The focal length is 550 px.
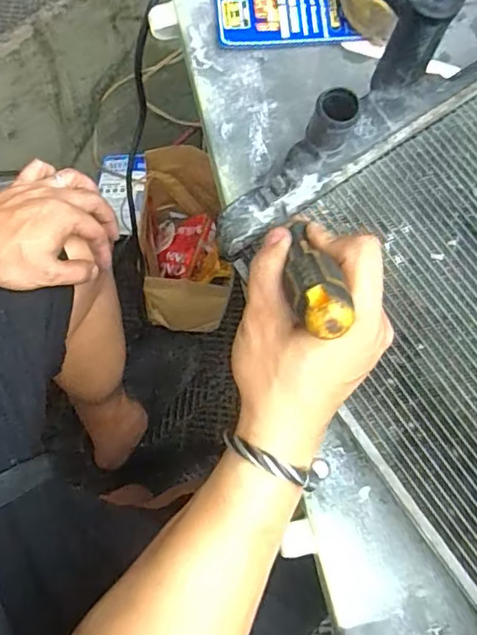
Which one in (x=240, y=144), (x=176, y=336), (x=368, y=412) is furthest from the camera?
(x=176, y=336)

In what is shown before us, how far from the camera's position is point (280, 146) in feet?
1.501

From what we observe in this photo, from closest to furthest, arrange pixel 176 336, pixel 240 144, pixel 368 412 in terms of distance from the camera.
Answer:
pixel 368 412, pixel 240 144, pixel 176 336

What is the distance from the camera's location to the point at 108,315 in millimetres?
654

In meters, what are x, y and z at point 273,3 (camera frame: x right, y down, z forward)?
(0.029, -0.281, 0.488)

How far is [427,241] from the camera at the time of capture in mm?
403

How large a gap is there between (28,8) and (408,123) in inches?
46.32

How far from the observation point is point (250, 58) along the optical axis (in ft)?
1.573

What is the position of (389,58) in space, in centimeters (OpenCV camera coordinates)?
(10.2, -17.9, 38.3)

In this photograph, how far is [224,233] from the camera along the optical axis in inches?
15.34

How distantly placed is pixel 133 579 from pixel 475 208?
1.114 ft

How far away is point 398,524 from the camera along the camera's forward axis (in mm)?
390

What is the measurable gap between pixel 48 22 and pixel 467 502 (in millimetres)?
1323

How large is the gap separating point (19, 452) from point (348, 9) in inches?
18.40

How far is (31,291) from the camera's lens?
50.1 cm

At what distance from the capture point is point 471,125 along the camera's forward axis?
0.424 meters

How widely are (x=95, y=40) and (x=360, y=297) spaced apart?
46.57 inches

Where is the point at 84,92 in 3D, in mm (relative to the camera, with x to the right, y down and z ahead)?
(-348, -504, 1203)

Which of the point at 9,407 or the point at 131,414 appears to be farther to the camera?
the point at 131,414

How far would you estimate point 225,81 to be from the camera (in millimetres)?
474

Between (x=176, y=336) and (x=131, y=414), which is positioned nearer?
(x=131, y=414)

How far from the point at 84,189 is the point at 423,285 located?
334 millimetres

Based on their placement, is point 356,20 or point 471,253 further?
point 356,20
